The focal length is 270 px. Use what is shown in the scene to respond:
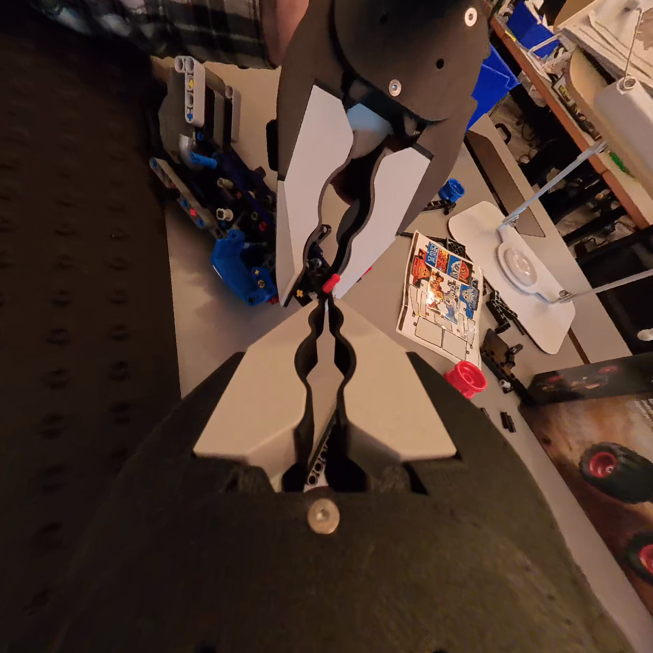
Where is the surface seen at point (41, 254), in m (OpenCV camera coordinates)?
(-0.150, -0.038, 0.144)

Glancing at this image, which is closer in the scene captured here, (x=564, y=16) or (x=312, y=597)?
(x=312, y=597)

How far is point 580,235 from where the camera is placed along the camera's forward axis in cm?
159.4

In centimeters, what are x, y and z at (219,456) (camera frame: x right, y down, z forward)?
(-2.5, 3.0, 6.3)

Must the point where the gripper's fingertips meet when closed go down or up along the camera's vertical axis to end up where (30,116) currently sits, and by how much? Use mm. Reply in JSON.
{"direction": "up", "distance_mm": 115}

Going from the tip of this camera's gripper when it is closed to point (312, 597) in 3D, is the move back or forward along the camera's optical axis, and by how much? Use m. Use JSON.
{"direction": "back", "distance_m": 0.112}

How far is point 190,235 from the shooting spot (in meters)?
0.21

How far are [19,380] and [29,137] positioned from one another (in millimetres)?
149

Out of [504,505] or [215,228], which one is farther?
[215,228]

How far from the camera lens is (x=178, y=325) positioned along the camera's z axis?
0.18m

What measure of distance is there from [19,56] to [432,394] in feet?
1.06

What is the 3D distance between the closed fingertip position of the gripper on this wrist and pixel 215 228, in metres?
0.09

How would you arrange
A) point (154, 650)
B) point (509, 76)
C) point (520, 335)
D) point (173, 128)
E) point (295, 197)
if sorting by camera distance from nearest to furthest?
point (154, 650)
point (295, 197)
point (173, 128)
point (520, 335)
point (509, 76)

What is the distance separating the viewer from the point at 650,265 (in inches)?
39.56

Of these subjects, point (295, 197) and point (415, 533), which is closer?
point (415, 533)

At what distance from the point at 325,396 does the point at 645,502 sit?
11.22 inches

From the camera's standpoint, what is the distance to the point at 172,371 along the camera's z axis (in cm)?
16.0

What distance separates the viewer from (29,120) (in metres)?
0.17

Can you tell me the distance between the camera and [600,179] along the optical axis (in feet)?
4.77

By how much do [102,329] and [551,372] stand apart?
0.41m

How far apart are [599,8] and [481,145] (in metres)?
0.29

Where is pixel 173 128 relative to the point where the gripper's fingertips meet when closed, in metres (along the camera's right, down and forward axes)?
(-0.091, -0.103, 0.011)

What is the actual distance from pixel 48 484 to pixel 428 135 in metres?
0.23

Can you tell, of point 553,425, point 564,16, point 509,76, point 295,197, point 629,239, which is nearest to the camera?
point 295,197

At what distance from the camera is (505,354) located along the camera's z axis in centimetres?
31.3

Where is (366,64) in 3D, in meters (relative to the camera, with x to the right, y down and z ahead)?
(0.017, -0.111, 0.116)

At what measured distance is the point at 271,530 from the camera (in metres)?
0.05
